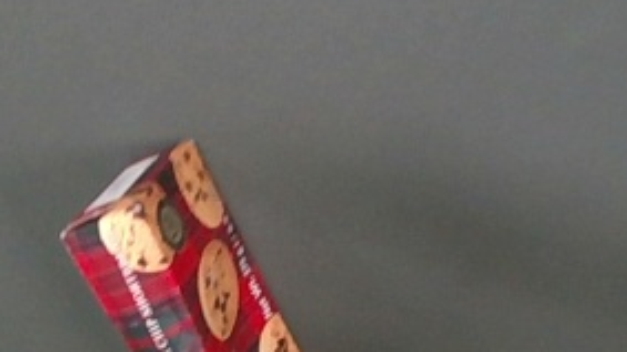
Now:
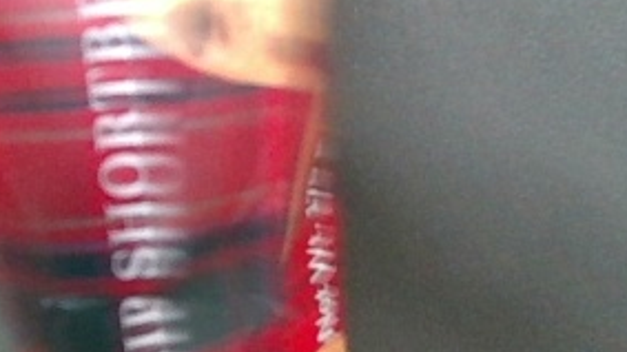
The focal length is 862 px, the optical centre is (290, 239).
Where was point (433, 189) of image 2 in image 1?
[273, 262]
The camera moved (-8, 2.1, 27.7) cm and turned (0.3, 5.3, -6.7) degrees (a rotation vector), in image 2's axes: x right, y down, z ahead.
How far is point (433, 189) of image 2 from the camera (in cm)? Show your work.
In image 1: (273, 262)
Lens distortion: small
With the camera's turn undone = (273, 262) rotated by (-0.3, -5.3, 6.7) degrees = (190, 260)
Shift in x = 190 - 433 = -243 px
Pixels from centre = 190 - 290 = -100 px
Depth = (focal length × move right - pixels from centre × move ahead) / shift = (862 × (-8) - (-100) × 27.7) / (-243) = (-6896 - (-2770)) / (-243) = -4126 / (-243) = 17.0 cm
